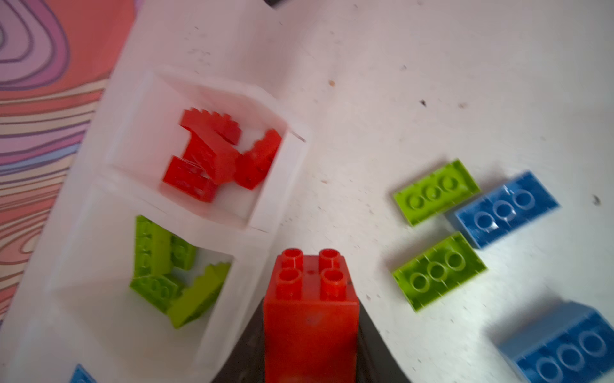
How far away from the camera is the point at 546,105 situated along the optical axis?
19.2 cm

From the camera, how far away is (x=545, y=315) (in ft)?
0.55

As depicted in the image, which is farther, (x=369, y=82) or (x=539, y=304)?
(x=369, y=82)

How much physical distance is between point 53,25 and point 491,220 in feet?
1.98

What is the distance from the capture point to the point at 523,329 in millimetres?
169

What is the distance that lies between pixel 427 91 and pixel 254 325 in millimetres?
245

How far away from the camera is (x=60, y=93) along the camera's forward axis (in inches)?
13.63

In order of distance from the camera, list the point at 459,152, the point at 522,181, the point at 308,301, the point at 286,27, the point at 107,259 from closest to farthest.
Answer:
the point at 308,301 < the point at 522,181 < the point at 459,152 < the point at 107,259 < the point at 286,27

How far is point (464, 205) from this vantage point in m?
0.19

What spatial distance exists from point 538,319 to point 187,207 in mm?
294

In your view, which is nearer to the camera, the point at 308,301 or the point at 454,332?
the point at 308,301

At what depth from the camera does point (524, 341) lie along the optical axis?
157 millimetres

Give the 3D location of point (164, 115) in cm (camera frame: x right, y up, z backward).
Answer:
(-16.4, 7.6, -24.3)

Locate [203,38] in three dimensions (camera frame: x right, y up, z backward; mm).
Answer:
(-158, 208, -321)

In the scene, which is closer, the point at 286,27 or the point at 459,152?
the point at 459,152

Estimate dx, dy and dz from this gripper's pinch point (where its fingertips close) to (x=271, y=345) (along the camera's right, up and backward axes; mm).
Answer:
(-12, 2, 23)

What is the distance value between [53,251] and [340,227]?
1.422 feet

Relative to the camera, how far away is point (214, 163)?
0.683 ft

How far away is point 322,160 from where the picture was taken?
23.7 centimetres

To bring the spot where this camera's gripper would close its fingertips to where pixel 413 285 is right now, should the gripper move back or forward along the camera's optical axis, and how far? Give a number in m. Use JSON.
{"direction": "forward", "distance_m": 0.083}

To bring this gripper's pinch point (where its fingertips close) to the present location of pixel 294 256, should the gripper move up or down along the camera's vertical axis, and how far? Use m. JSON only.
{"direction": "up", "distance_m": 0.025}

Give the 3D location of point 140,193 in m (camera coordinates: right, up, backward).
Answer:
(-0.150, -0.005, -0.192)

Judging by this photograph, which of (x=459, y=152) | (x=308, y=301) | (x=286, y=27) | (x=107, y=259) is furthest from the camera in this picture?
(x=286, y=27)

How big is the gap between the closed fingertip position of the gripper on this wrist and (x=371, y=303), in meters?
0.13

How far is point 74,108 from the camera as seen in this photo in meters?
0.36

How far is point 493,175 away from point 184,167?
1.041ft

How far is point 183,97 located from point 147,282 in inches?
8.06
